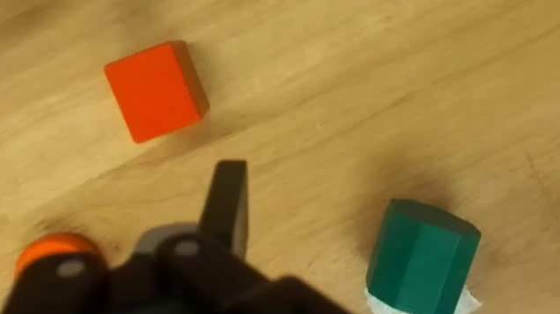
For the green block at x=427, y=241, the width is 38 mm.
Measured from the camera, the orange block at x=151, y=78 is 246 mm away.
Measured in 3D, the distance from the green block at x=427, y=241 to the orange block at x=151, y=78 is 123 mm.
